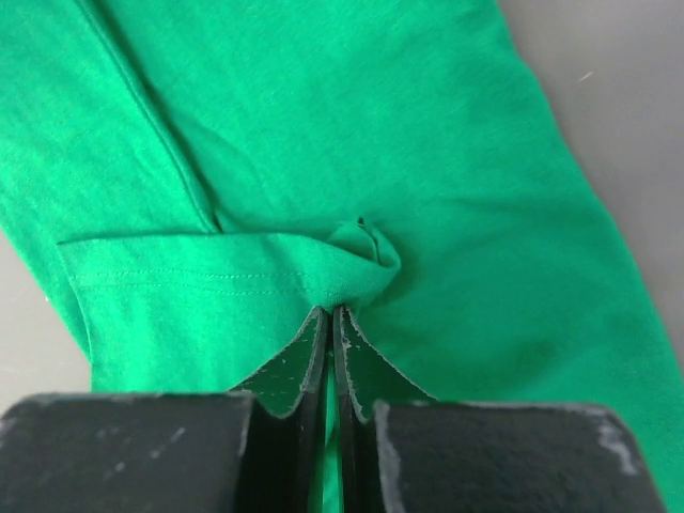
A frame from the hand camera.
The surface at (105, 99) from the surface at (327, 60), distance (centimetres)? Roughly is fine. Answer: 9cm
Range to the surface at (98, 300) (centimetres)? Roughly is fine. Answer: 18cm
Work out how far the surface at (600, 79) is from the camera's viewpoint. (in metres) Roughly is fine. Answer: 0.12m
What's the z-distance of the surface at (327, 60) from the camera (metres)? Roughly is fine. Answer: 0.14m
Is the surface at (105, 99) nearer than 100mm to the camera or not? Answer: nope
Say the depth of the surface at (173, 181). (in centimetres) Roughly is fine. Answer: 16cm
